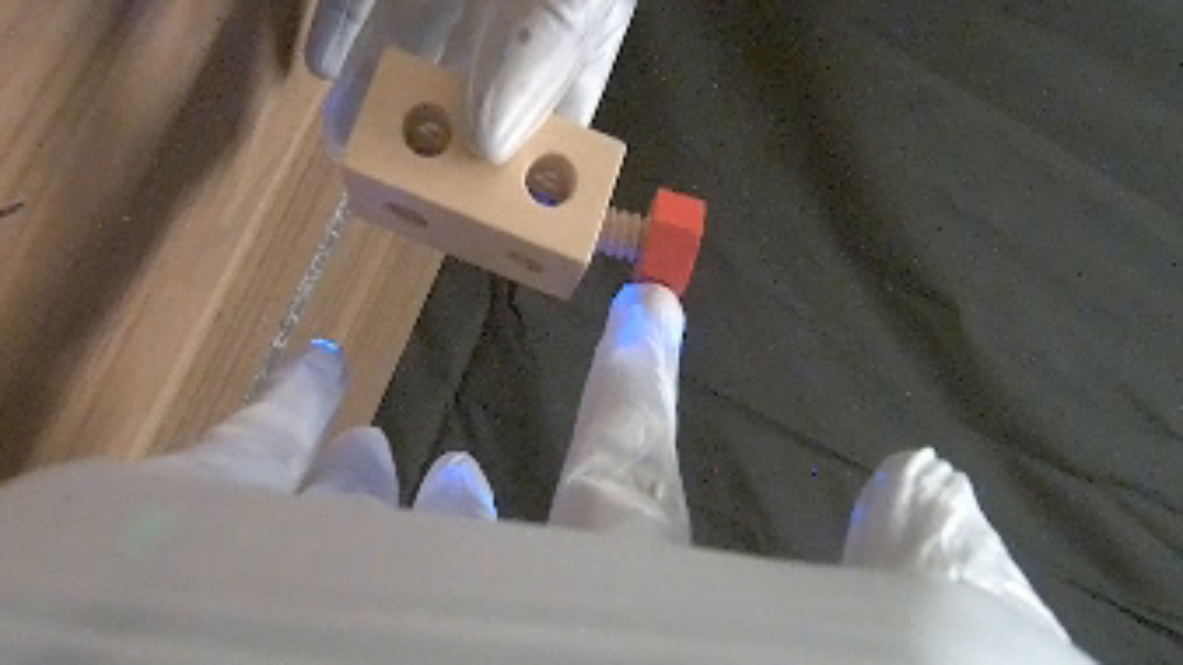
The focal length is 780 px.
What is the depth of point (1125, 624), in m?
0.657
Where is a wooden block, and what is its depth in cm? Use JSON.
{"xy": [505, 215], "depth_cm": 17.6}
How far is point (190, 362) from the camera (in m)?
0.291
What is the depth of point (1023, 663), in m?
0.066
